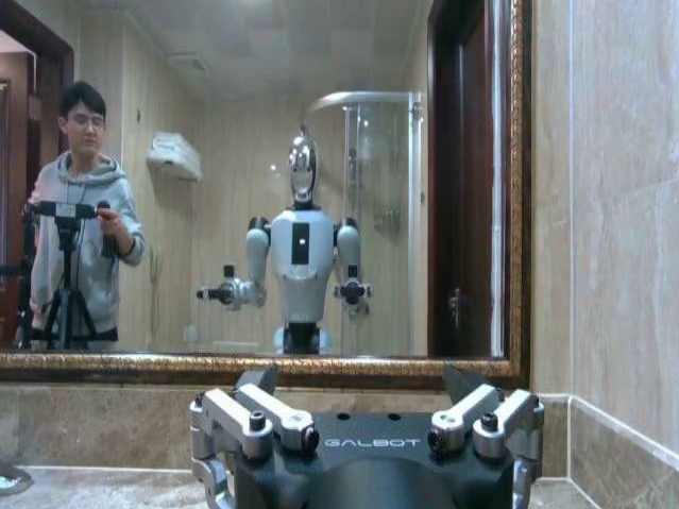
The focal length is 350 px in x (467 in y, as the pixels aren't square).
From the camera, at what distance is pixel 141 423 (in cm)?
70.8

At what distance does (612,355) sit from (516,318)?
0.164 metres

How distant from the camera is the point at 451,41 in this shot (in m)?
1.809

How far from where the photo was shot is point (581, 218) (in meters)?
0.638

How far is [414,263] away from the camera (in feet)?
7.555

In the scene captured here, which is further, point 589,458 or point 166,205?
point 166,205

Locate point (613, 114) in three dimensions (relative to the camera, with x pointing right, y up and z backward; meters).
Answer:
(0.433, 0.166, -0.540)

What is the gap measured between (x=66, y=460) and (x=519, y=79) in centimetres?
109.3

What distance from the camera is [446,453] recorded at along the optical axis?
0.119 m

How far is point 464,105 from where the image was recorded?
5.515 ft

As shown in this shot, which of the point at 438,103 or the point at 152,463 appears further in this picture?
the point at 438,103

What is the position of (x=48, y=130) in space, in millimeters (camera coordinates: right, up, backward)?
(-1779, 569, -2116)

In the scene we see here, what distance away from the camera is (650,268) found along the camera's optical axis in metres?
0.489

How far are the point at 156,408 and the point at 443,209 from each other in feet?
4.878

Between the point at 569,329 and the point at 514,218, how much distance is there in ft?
0.657

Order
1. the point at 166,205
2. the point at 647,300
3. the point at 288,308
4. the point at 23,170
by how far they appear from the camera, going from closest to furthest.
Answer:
the point at 647,300, the point at 288,308, the point at 23,170, the point at 166,205

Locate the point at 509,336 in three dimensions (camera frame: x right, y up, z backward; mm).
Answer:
(349, -126, -703)

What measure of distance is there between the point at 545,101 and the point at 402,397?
1.748 feet

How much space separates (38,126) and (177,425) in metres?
2.222

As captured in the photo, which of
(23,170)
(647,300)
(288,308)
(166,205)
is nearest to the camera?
(647,300)

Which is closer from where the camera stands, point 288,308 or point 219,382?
point 219,382

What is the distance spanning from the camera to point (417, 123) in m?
2.377

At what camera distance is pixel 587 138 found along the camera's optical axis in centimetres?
60.5
